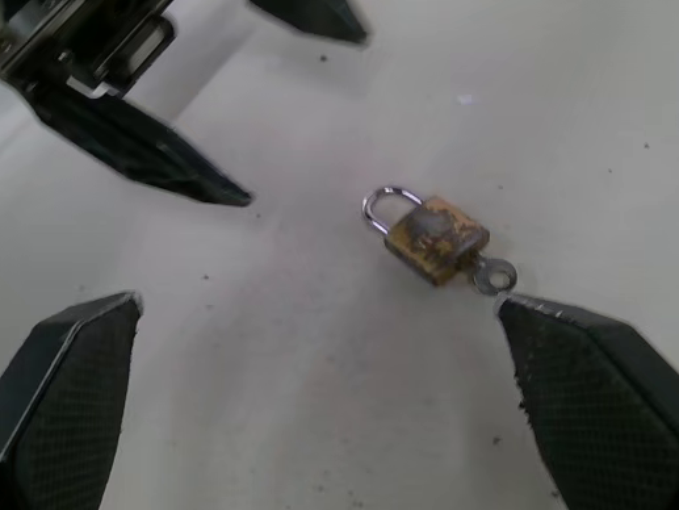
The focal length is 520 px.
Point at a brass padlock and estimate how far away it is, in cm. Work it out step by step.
Location: (438, 241)
Edges: (417, 271), (463, 213)
Size in pixels = sqrt((463 - 417)^2 + (271 - 213)^2) = 74 px
Actual size ≈ 2.1 cm
Distance = focal length * actual size / size in pixels = 520 * 2.1 / 74 = 14.8 cm
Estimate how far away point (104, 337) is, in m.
0.08
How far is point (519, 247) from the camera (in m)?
0.14
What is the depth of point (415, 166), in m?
0.17
